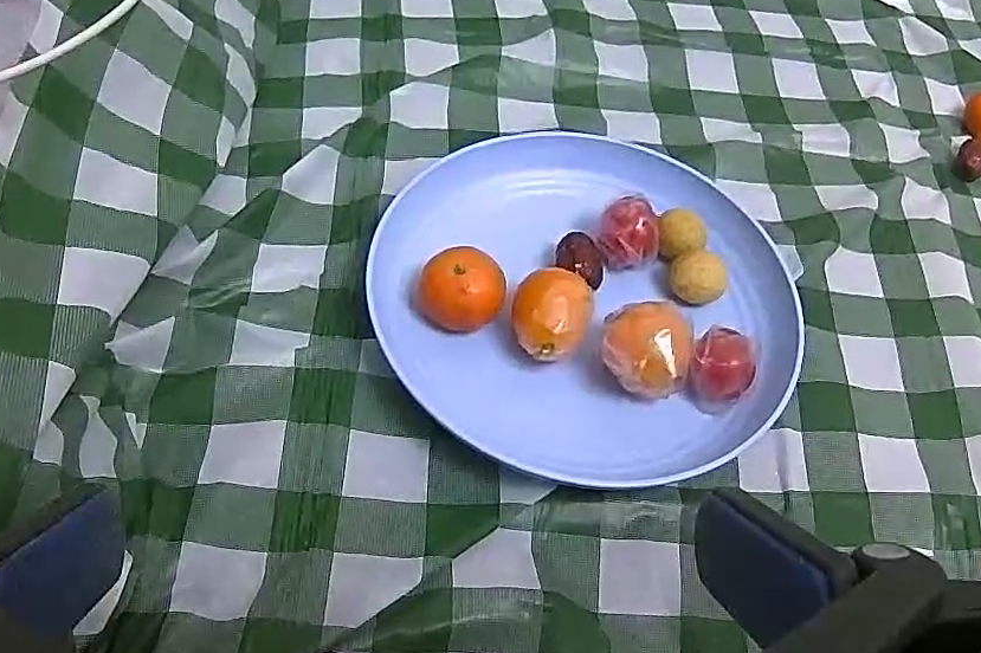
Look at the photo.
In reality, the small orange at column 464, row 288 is 0.038 m wide.
